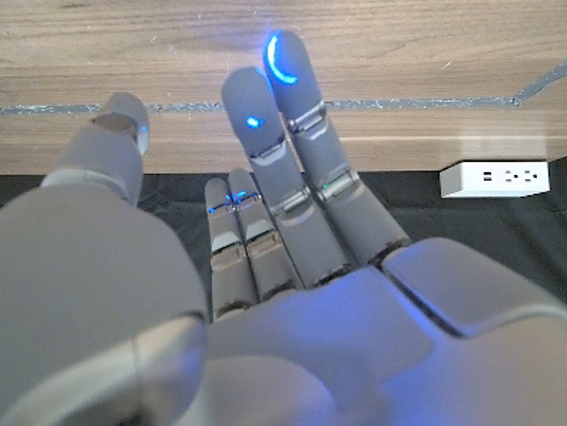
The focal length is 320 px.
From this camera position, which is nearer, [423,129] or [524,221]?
[423,129]

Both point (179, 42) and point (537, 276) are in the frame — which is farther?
point (537, 276)

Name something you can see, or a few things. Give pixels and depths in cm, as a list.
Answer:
- white power strip [494, 178]: 51.8 cm

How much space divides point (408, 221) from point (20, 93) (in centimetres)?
55.4

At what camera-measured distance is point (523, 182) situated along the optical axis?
0.52 meters

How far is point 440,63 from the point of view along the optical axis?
0.26 metres

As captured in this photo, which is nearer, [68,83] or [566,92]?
[68,83]

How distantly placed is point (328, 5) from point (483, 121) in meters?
0.26

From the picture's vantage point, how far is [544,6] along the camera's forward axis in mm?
200

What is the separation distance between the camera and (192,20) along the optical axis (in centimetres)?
20.2

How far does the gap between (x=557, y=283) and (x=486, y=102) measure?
387 mm

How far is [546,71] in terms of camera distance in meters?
0.27

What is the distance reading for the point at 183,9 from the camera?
0.19 metres

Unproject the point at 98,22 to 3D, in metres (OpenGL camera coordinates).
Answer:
(-0.118, 0.111, -0.201)

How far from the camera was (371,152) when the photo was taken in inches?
18.57

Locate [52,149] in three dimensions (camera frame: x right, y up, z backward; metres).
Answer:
(-0.321, 0.080, -0.435)

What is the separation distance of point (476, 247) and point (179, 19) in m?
0.56

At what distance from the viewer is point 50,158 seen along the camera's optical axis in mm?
474
